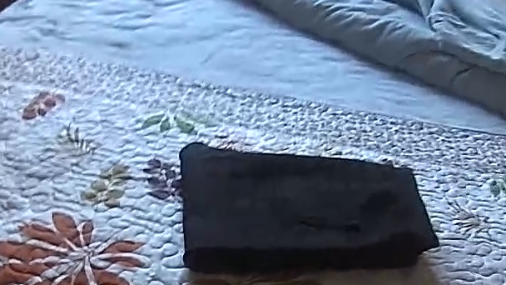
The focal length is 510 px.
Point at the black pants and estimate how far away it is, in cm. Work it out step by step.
Pixel: (303, 208)
Opposite edges: (181, 207), (428, 215)
Apparent size = √((428 − 181)² + (215 − 207)²) = 247 px
Physical size ≈ 31.3 cm
Depth = focal length × physical size / apparent size = 510 × 31.3 / 247 = 64.6 cm
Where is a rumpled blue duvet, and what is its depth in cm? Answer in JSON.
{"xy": [465, 37], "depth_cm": 117.7}
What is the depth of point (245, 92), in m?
1.009
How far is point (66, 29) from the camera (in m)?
1.086
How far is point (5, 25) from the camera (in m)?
1.056
